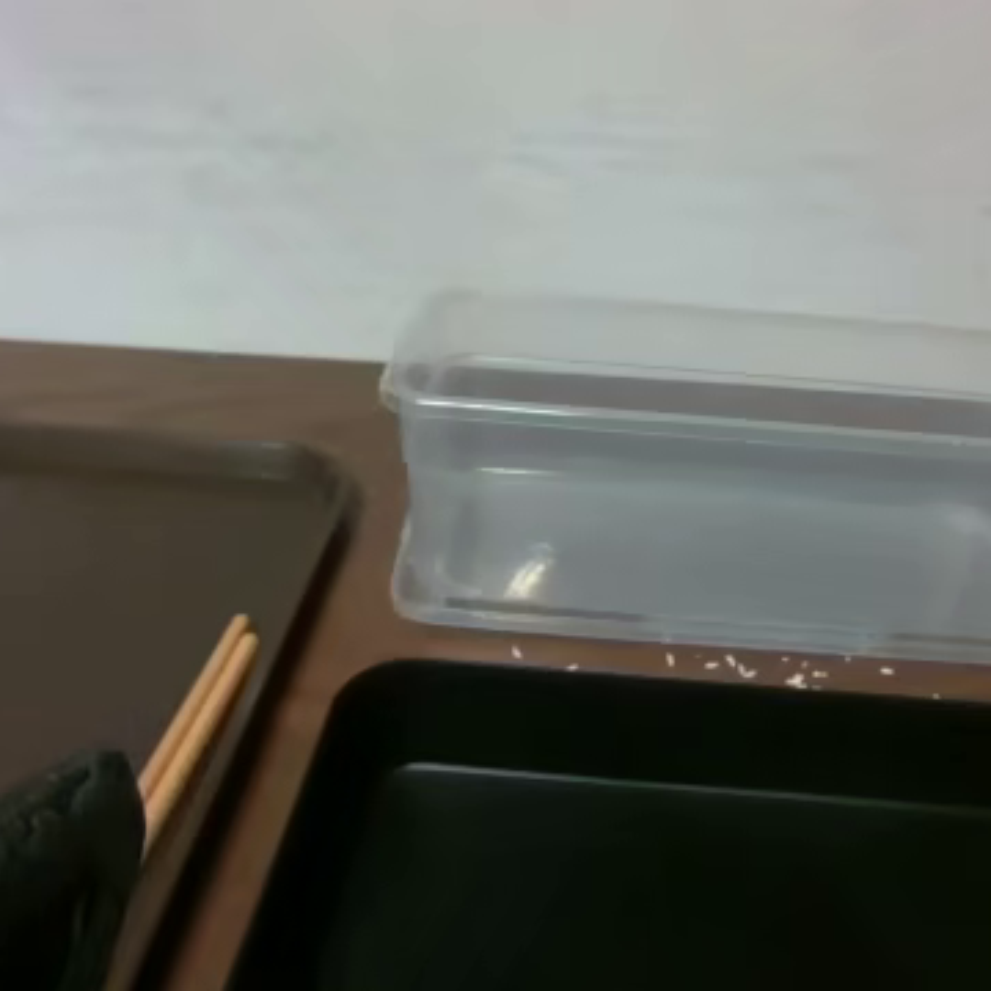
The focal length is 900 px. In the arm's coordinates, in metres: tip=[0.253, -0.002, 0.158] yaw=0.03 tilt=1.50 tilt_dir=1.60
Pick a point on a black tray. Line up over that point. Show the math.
Black tray: at (573, 829)
Where the gripper would land: below the image
Error right in the image ≈ 0.009 m
Error up in the image ≈ 0.137 m
Image right, in the arm's axes = (cos(yaw), sin(yaw)) = (cos(0.03), sin(0.03)) = (1.000, 0.030)
Image up, in the arm's axes = (-sin(yaw), cos(yaw)) = (-0.030, 1.000)
Move = error right * image right + error up * image up = 0.009 * (1.000, 0.030) + 0.137 * (-0.030, 1.000) = (0.005, 0.137) m
Target = tip + move = (0.253, -0.002) + (0.005, 0.137) = (0.258, 0.135) m
Distance to move = sqrt(0.005^2 + 0.137^2) = 0.137 m
Lined up already (within 0.02 m)? 0.137 >= 0.02, so no
